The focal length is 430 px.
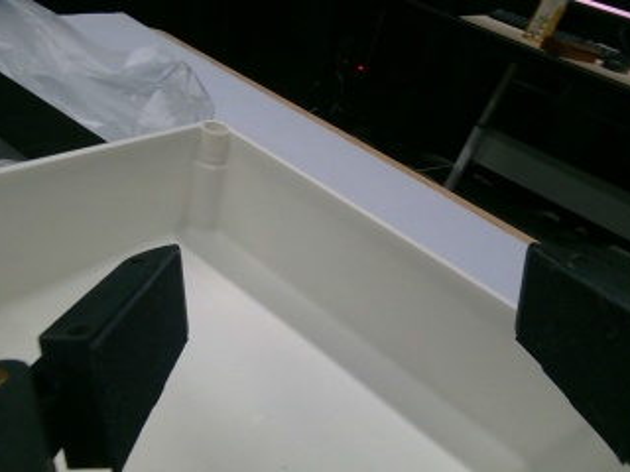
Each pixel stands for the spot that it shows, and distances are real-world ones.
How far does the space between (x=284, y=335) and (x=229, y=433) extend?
0.07 metres

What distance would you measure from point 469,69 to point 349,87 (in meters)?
0.62

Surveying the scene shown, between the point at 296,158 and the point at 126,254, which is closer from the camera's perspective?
the point at 126,254

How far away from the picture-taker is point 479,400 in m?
0.24

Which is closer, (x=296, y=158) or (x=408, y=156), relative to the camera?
(x=296, y=158)

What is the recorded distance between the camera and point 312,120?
1.744ft

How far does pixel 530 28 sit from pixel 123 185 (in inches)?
50.53

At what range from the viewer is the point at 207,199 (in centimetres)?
29.8

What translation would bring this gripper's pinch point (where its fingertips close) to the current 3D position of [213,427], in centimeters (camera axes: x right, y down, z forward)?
(-5.8, 8.7, 9.4)

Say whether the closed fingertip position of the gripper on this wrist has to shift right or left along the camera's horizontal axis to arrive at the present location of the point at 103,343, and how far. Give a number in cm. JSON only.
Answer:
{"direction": "left", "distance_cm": 4.0}

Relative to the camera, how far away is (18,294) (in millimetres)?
226

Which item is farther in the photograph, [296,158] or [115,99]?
[296,158]

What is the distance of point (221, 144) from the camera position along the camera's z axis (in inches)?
10.96

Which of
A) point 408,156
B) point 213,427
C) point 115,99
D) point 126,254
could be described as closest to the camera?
point 213,427

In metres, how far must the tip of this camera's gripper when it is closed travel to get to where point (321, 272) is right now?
0.16

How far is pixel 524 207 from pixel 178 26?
1831 mm

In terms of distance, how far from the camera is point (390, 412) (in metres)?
0.24

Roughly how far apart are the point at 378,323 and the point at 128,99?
0.932 ft

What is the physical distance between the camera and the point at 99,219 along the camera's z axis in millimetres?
246

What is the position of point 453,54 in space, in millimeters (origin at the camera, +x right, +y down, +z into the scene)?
(618, -811, 1897)

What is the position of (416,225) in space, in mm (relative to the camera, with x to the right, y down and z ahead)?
(96, -10, 407)

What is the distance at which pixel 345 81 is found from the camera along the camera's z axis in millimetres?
2212

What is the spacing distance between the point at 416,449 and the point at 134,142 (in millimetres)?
227

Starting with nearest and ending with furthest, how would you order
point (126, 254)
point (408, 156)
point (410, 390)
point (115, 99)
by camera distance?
point (410, 390)
point (126, 254)
point (115, 99)
point (408, 156)

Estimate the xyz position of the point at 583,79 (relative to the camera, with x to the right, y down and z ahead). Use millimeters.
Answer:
(689, -401, 1089)

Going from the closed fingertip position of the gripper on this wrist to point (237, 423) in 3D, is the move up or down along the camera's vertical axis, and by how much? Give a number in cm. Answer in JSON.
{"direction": "down", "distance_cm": 8.7}

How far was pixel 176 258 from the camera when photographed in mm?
91
